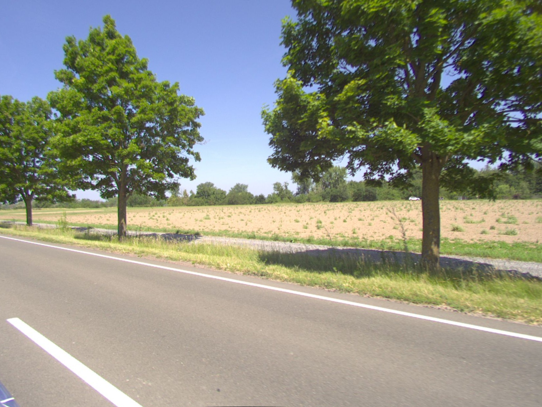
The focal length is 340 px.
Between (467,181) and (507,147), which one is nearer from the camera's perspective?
(507,147)

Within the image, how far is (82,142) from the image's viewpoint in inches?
532

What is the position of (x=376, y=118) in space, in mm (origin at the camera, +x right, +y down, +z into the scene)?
(1789, -1404, 5891)

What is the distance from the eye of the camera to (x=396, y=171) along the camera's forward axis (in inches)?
350

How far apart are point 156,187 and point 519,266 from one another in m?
15.6

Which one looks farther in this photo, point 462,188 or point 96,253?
point 96,253

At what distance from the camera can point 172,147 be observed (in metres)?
18.1

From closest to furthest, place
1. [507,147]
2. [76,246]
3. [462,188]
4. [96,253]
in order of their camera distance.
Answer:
[507,147] → [462,188] → [96,253] → [76,246]

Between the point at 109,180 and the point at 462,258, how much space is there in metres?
17.2

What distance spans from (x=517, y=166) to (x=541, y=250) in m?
7.60

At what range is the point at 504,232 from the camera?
2167cm

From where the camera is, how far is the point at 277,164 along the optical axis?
31.6 ft

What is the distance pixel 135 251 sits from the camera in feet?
37.5

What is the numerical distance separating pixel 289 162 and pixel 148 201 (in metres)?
10.8

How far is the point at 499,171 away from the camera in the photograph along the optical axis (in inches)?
344

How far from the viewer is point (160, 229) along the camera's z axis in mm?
31976

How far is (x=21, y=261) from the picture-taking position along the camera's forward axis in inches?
362

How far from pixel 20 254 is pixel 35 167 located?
69.7ft

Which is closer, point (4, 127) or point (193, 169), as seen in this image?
point (193, 169)

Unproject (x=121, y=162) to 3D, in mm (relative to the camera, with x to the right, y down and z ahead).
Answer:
(-8051, -2139, 17653)

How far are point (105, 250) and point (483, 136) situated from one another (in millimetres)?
11468

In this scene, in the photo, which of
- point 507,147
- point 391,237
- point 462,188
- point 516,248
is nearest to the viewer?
point 507,147

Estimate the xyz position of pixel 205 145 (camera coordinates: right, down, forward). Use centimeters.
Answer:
(-375, -322, 1901)
